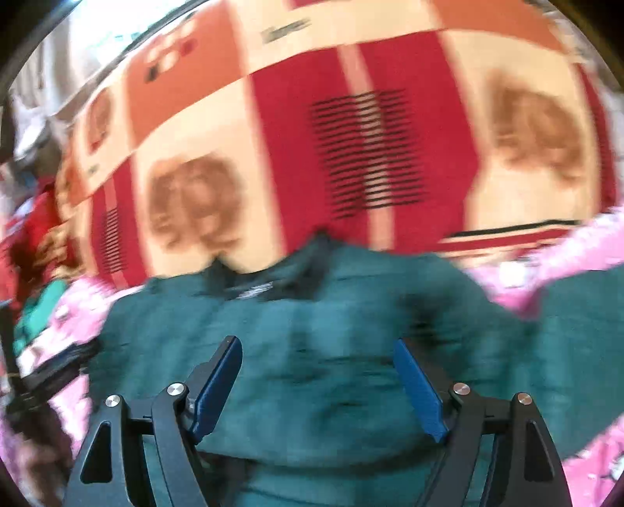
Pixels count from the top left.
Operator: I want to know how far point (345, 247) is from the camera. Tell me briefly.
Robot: Depth: 24.0cm.
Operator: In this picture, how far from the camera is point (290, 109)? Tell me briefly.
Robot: Roughly 22.8cm.
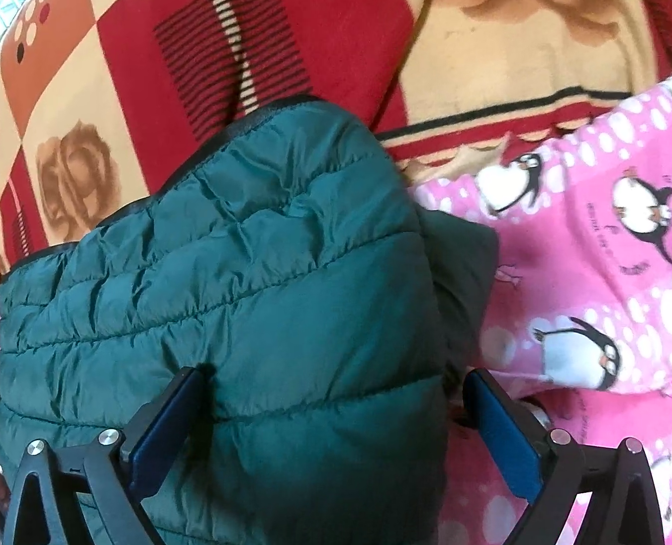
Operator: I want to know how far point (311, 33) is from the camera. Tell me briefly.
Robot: Depth: 16.8cm.
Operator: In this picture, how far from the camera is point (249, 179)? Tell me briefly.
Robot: Roughly 12.8cm.
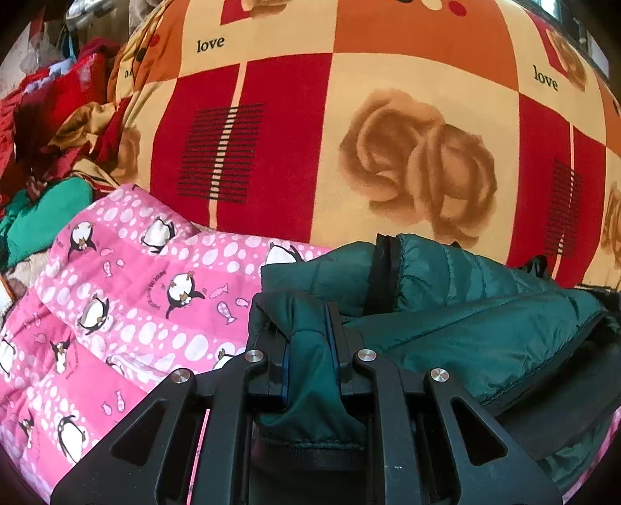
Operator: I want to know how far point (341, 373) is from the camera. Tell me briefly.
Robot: Depth: 7.3cm.
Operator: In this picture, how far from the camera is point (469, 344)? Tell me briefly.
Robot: Roughly 11.7cm.
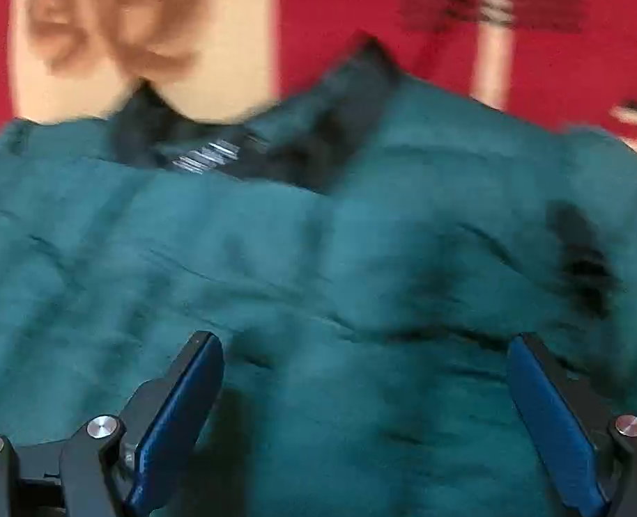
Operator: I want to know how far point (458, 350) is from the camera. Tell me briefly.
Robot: Depth: 12.6cm.
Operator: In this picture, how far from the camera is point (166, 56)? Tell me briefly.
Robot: Roughly 24.0cm.
